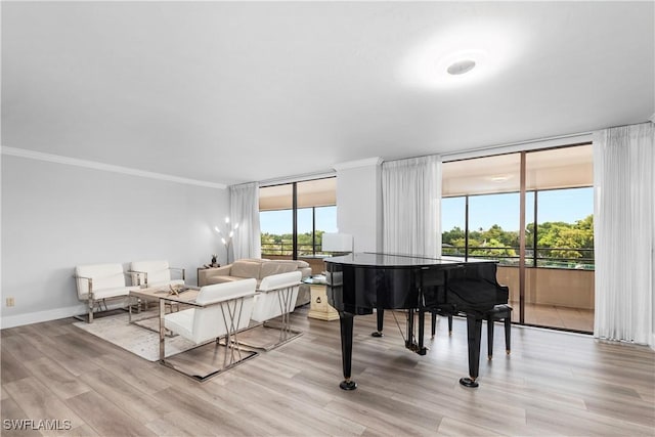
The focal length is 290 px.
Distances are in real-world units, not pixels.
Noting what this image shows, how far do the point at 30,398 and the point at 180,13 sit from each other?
313cm

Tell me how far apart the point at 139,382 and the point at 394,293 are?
2400 millimetres

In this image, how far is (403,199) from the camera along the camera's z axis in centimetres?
494

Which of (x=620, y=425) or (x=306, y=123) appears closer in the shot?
(x=620, y=425)

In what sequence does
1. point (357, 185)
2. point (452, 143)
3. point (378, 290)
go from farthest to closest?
point (357, 185), point (452, 143), point (378, 290)

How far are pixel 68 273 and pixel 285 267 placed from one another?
3.50 m

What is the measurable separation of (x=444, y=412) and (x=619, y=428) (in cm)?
113

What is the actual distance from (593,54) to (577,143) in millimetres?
2279

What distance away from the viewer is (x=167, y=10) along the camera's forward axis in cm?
164

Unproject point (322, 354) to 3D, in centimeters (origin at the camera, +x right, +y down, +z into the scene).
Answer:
(-5, 149, 318)

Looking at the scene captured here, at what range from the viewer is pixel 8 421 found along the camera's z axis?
6.80ft

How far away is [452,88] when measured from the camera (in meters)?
2.58

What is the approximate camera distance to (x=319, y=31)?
1838 millimetres

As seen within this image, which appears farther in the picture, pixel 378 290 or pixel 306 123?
pixel 306 123

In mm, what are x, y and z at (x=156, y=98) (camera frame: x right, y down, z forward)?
(-1609, -1124, 2725)

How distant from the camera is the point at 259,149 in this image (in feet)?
14.5

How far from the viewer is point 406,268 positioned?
2459 millimetres

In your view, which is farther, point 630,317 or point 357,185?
point 357,185

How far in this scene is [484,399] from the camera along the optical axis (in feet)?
7.56

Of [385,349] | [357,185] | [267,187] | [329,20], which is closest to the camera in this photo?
[329,20]

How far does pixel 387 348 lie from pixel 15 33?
13.3 feet

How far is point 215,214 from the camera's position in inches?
281

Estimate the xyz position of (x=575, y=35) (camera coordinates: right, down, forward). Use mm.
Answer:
(1603, -1183, 1874)
